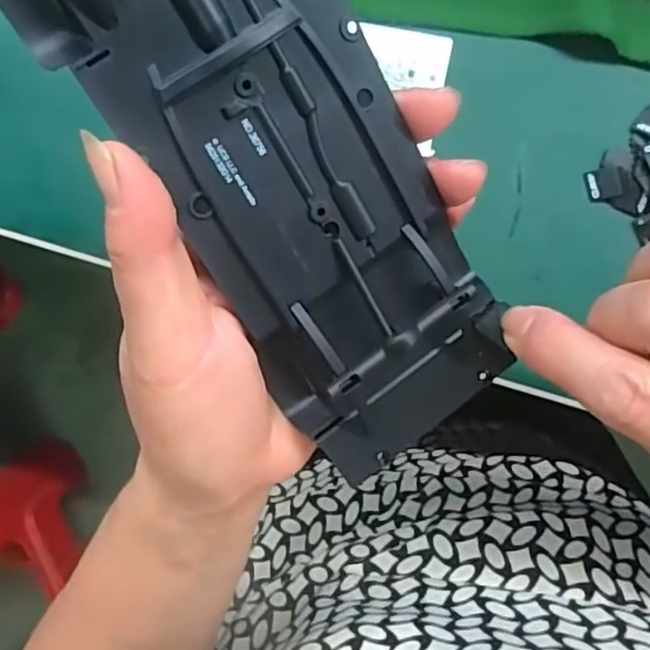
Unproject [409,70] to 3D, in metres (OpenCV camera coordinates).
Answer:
(0.040, -0.123, 0.302)

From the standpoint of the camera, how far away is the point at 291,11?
0.156 meters

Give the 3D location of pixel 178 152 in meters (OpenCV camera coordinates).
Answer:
(-0.037, -0.044, 0.158)

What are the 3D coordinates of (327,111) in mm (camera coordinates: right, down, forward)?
(0, -58, 169)

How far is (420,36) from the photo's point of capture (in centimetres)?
30.0

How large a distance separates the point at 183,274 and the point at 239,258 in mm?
16

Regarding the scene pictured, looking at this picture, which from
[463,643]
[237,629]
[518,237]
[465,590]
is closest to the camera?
[463,643]

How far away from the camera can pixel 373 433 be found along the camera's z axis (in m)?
0.215

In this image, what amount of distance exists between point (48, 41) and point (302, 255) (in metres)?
0.085

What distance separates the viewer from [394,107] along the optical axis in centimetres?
17.5

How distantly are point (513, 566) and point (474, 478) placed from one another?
0.205 feet

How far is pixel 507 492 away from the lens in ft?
1.163

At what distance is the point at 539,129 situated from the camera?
298 mm

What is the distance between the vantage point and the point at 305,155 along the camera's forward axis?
0.171m

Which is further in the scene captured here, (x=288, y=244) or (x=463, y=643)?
(x=463, y=643)

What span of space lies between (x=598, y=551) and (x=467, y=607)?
0.278 feet

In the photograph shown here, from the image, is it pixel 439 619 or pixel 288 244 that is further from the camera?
pixel 439 619

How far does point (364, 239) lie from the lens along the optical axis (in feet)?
0.607

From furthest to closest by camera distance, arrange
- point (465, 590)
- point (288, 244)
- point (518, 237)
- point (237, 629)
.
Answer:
1. point (237, 629)
2. point (518, 237)
3. point (465, 590)
4. point (288, 244)

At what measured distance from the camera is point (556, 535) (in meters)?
0.315

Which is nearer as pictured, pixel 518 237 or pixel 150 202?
pixel 150 202

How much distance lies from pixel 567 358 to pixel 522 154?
153mm

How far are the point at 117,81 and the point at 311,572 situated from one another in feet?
0.857
